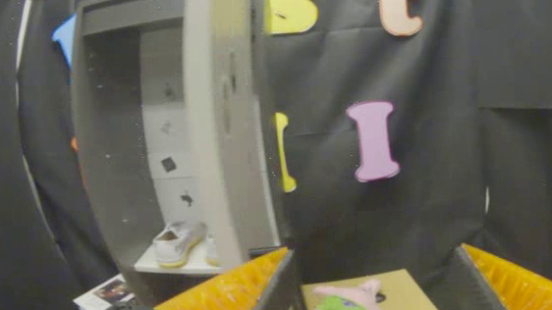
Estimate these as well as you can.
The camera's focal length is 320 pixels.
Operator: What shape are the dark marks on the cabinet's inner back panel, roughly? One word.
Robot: Squares
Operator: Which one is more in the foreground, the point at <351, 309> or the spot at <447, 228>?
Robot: point at <351, 309>
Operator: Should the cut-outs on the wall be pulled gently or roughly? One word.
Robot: Gently
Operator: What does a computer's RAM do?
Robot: Holds data in active use
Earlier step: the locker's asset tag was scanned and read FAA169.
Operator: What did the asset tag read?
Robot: It read FAA169.
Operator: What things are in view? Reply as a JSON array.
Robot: ["open locker or cabinet", "shoes", "colourful cut-out letters", "black wall covering", "cardboard box", "pink and green items", "orange gripper fingers"]
